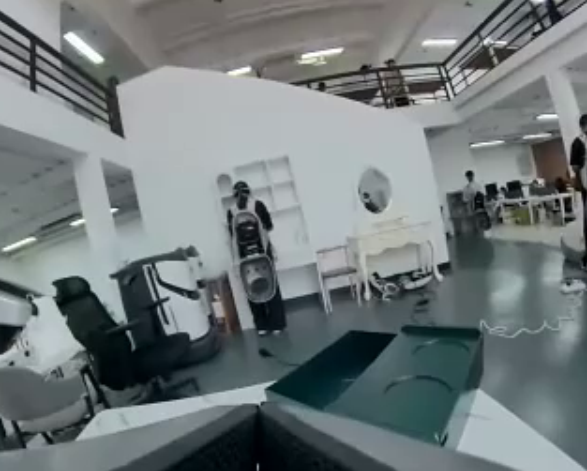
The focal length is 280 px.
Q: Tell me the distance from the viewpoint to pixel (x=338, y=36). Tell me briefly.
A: Looks like 7.12m.
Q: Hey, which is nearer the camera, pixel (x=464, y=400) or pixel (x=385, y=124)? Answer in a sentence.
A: The closer one is pixel (x=464, y=400).
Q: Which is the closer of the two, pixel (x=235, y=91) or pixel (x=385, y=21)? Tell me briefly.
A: Closer: pixel (x=235, y=91)
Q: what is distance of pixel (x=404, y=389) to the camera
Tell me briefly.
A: 0.31m from the camera.
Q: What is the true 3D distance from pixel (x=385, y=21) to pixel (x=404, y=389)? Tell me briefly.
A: Just about 8.68m.
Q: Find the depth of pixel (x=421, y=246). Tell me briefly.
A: Roughly 3.65m.
